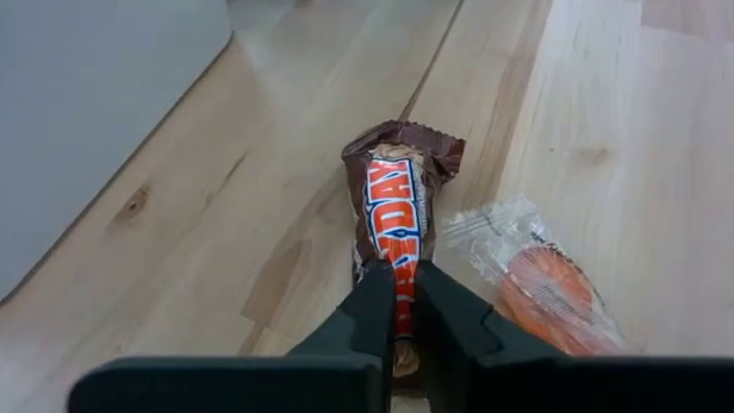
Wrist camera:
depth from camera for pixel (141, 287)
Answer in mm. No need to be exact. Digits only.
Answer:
132
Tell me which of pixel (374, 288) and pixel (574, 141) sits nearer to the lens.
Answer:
pixel (374, 288)
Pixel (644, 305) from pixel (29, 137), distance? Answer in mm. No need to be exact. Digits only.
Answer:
201
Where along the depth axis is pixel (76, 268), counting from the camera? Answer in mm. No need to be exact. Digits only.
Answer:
136
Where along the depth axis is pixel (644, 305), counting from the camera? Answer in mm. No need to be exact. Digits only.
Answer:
122
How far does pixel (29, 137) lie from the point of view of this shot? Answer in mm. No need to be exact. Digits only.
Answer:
119
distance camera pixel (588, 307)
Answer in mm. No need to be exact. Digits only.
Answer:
120
